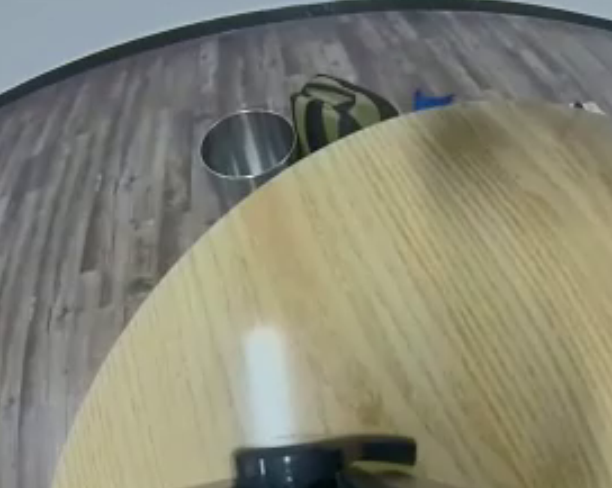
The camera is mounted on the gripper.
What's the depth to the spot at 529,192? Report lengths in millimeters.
188

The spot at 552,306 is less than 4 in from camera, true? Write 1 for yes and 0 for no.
0

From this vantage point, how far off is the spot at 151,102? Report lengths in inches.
61.2

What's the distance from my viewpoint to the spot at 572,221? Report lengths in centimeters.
17.5

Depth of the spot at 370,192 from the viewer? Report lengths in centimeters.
19.6

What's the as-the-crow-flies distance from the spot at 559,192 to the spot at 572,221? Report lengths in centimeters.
2.1

